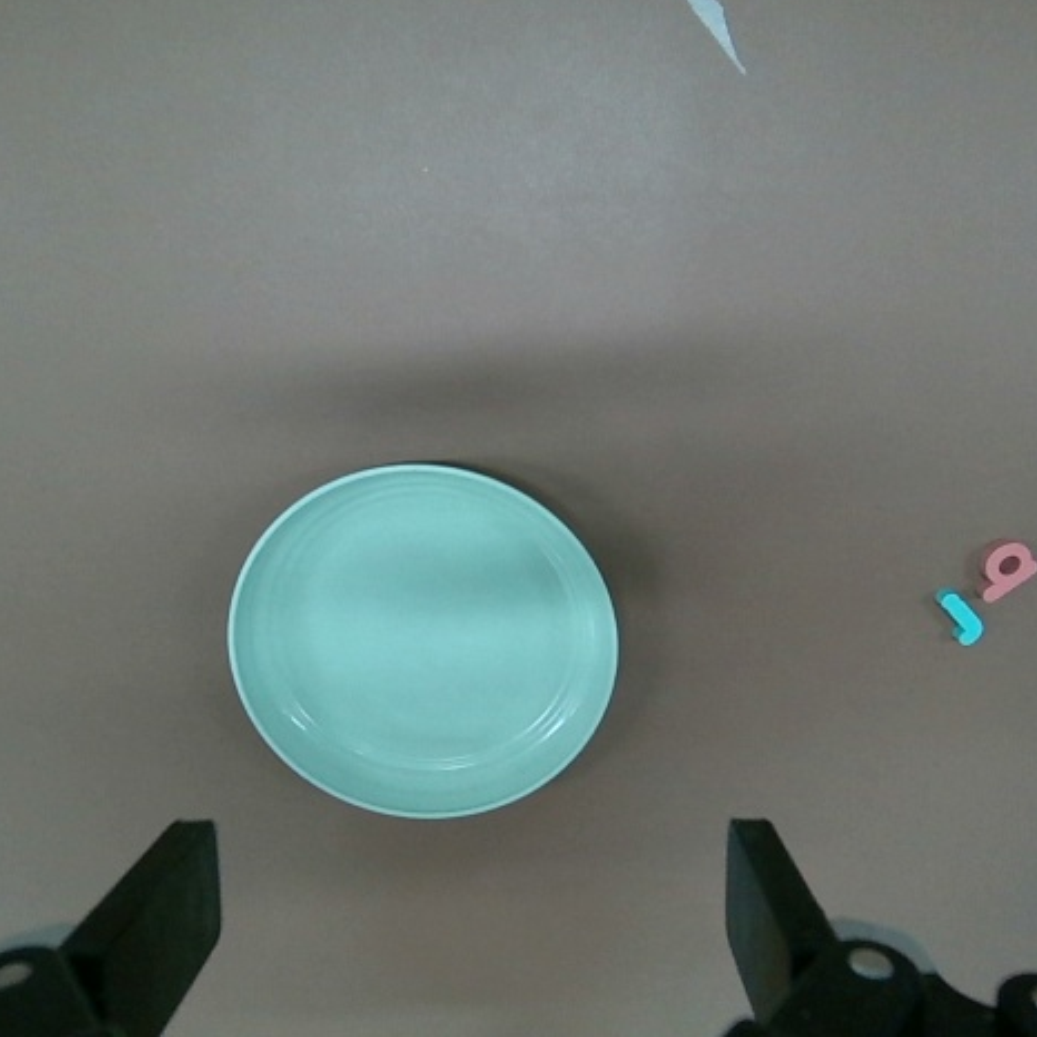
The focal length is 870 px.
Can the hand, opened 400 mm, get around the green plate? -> Yes.
